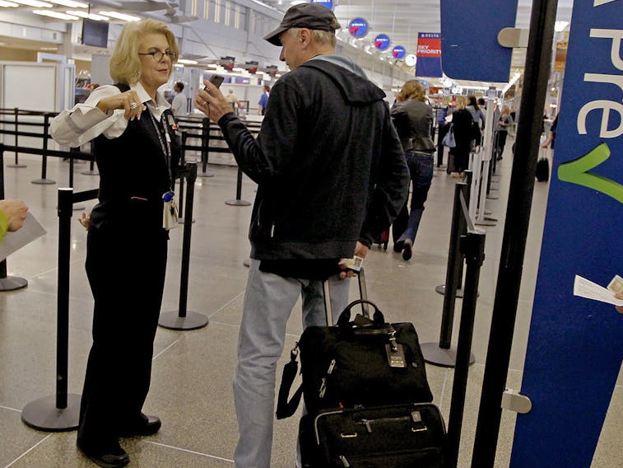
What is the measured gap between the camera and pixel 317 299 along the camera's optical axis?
260cm

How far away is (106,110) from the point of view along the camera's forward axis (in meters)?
2.40

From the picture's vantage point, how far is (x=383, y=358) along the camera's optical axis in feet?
7.05

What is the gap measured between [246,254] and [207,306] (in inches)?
69.5

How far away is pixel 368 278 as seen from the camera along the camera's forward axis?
6.13 m

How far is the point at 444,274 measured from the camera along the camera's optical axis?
6545 mm

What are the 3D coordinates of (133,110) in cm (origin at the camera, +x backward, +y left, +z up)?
(-243, 67, 46)

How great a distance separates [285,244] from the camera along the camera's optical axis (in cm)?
237

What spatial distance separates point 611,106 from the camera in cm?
195

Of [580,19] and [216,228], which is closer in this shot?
[580,19]

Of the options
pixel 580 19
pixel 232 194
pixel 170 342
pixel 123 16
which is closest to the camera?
pixel 580 19

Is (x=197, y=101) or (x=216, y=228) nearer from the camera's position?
(x=197, y=101)

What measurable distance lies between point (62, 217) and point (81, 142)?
768mm

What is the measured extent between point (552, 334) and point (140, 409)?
1.89 m

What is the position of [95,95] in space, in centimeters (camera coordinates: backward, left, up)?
(-245, 82, 52)

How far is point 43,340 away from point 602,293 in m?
3.42

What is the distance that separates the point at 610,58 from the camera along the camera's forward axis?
1924 millimetres

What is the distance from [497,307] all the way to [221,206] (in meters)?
7.78

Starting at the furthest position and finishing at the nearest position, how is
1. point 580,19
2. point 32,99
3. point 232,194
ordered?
1. point 32,99
2. point 232,194
3. point 580,19

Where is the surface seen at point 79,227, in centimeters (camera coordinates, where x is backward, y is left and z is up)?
(-729, 260, 7)

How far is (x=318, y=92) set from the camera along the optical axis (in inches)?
91.0

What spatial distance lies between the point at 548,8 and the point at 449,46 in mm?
362

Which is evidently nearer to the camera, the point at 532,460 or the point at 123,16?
the point at 532,460
